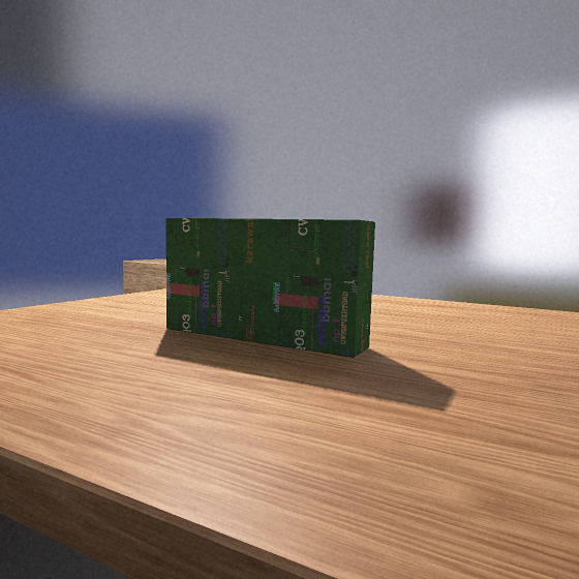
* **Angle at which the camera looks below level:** 7°
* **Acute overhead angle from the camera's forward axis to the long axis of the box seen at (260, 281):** 63°
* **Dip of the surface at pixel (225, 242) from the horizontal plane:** 90°
